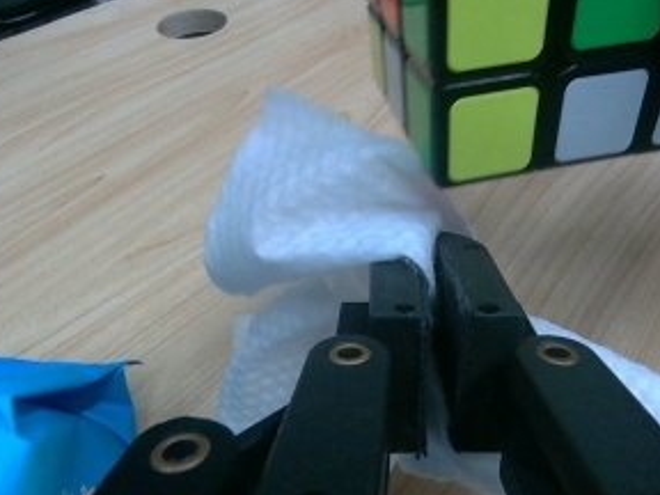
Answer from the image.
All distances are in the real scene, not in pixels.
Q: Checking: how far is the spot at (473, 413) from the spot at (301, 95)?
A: Around 0.25 m, point to point.
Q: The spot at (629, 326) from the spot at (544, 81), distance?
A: Around 0.14 m.
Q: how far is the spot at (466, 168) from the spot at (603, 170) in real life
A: They're about 0.19 m apart.
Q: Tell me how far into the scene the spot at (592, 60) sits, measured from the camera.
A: 0.07 m.
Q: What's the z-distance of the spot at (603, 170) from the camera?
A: The spot at (603, 170) sits about 0.23 m away.
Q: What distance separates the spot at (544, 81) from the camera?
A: I'd say 0.07 m.
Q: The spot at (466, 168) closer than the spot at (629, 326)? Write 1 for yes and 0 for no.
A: 1
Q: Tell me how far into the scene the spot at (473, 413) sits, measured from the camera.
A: 0.08 m from the camera.
